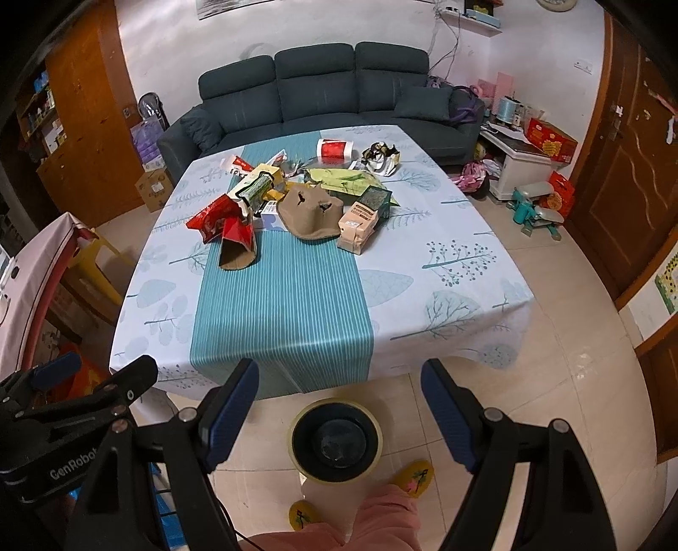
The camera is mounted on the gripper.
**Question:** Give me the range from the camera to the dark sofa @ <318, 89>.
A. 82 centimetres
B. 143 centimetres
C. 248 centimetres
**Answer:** B. 143 centimetres

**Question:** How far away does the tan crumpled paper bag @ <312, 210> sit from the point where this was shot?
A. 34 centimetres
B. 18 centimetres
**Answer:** A. 34 centimetres

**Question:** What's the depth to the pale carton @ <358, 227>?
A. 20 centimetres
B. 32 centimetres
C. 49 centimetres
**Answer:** B. 32 centimetres

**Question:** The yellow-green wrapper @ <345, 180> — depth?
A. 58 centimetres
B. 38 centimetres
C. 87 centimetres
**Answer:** B. 38 centimetres

